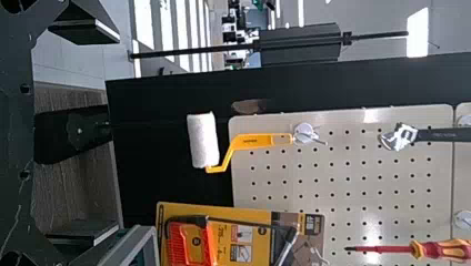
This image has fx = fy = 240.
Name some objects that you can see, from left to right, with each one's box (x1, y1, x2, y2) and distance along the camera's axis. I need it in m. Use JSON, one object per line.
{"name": "yellow paint roller", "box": [187, 113, 294, 173], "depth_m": 0.359}
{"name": "white pegboard", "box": [229, 105, 453, 266], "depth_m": 0.440}
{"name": "white hook", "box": [293, 123, 328, 145], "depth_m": 0.434}
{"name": "red screwdriver", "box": [345, 239, 471, 263], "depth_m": 0.348}

